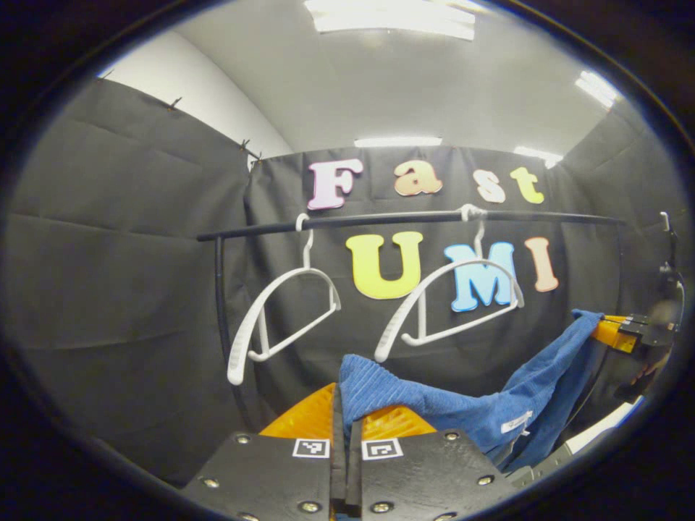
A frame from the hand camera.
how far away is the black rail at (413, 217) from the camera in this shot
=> 32.9 cm
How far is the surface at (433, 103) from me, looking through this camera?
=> 174.6 cm
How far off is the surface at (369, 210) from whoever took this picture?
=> 104.4 cm
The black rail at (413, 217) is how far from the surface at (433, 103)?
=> 240.8 cm
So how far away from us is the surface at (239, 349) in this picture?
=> 16.6 cm
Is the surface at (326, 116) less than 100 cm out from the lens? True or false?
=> false
